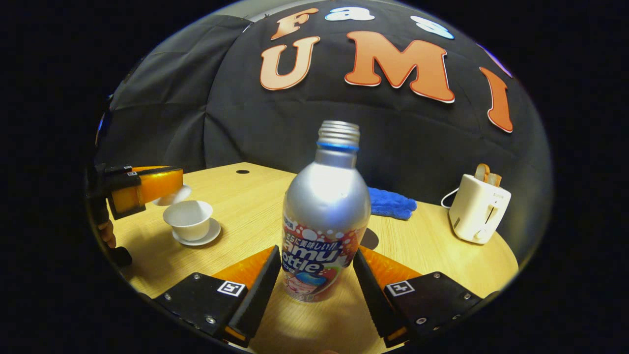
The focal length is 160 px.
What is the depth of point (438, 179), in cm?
40.1
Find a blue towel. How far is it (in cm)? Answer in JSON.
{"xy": [391, 205], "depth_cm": 39.5}
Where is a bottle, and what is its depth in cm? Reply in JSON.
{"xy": [326, 198], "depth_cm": 9.2}
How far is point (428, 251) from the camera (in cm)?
22.6
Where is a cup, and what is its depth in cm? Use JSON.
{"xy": [190, 227], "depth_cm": 16.0}
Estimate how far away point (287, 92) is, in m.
0.495
